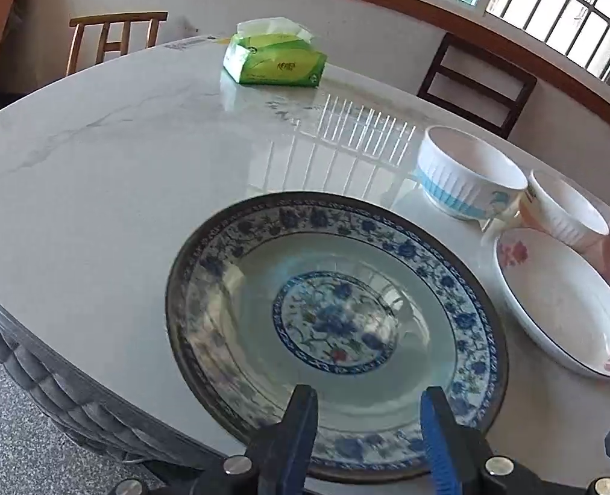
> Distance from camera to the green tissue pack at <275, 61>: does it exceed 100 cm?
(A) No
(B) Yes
A
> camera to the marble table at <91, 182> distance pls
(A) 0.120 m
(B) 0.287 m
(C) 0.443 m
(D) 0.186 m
B
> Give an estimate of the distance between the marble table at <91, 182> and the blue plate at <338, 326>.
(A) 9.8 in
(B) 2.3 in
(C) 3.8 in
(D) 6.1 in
A
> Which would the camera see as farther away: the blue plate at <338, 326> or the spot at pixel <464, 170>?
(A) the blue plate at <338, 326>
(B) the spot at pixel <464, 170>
B
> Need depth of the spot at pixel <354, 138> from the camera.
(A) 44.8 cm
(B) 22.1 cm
A
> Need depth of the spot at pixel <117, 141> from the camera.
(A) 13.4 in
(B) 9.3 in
A
